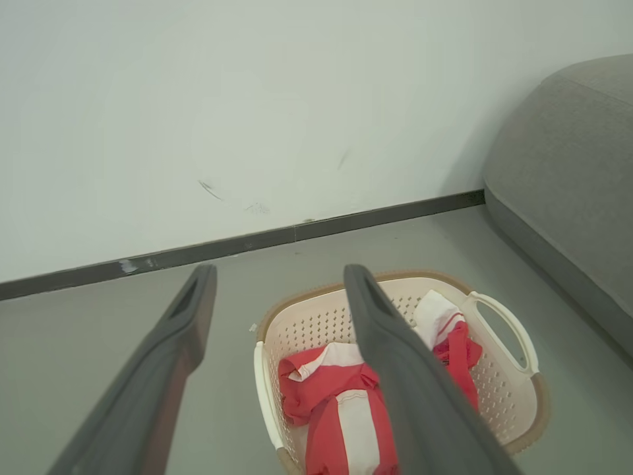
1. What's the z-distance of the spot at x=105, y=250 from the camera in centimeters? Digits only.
60.5
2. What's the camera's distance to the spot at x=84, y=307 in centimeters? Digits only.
57.7
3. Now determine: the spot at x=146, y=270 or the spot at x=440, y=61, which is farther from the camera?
spot at x=146, y=270
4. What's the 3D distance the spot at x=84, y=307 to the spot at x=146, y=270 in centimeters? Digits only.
13.2
